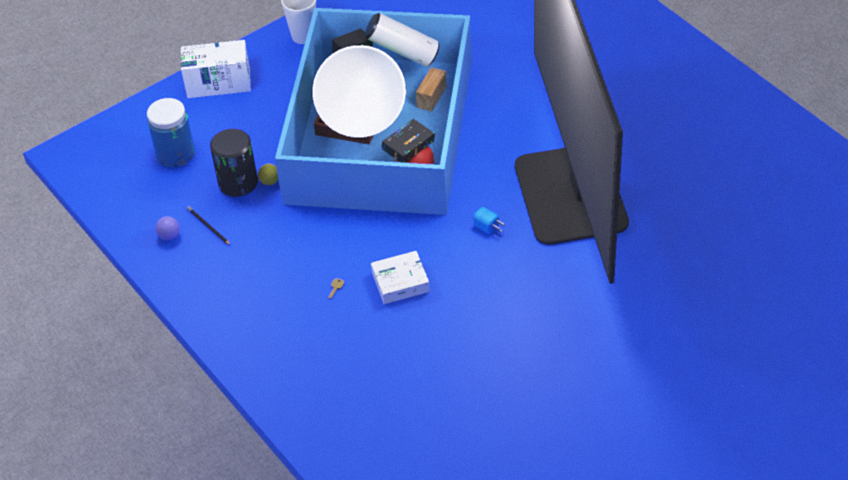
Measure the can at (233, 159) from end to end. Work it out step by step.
Real size ≈ 12.5 cm
Opposite edges: (227, 129), (240, 195)
Size in the image = √((240 − 227)² + (195 − 129)²) = 67 px
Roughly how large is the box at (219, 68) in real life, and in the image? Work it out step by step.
Real size ≈ 12.5 cm
Opposite edges: (182, 72), (248, 65)
Size in the image = √((248 − 182)² + (72 − 65)²) = 66 px
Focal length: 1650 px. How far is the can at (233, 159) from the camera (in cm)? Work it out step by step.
Distance = focal length × real size / size in the image = 1650 × 12.5 / 67 = 307.8 cm
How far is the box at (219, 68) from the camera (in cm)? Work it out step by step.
Distance = focal length × real size / size in the image = 1650 × 12.5 / 66 = 312.5 cm
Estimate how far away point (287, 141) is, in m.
2.96
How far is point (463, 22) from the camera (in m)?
3.13
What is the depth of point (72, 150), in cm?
310.9
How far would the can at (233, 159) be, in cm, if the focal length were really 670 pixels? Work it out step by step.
Distance = focal length × real size / size in the image = 670 × 12.5 / 67 = 125.0 cm
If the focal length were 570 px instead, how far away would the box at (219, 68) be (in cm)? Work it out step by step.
Distance = focal length × real size / size in the image = 570 × 12.5 / 66 = 108.0 cm
